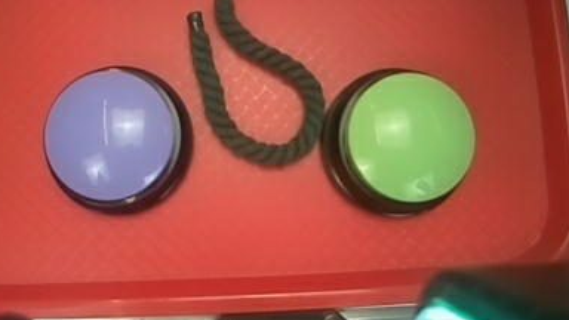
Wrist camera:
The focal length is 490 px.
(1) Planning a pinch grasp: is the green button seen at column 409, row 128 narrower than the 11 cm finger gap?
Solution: Yes.
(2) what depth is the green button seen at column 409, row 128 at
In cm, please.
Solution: 26.2 cm.
